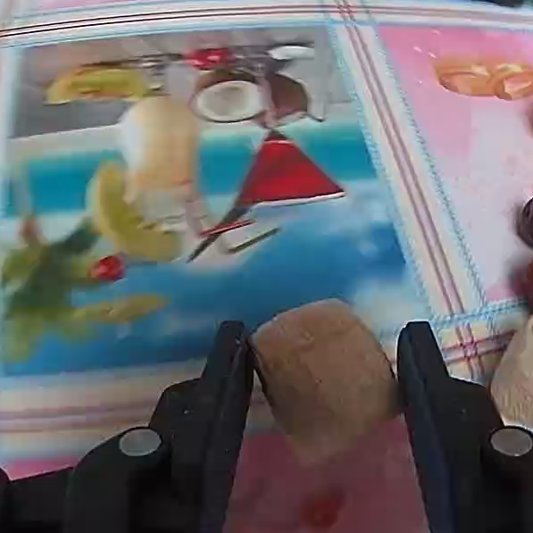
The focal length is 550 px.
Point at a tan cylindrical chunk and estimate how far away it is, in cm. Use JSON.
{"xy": [326, 378], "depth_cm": 11.0}
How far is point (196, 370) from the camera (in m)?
0.136
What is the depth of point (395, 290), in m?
0.161
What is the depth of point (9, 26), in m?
0.192
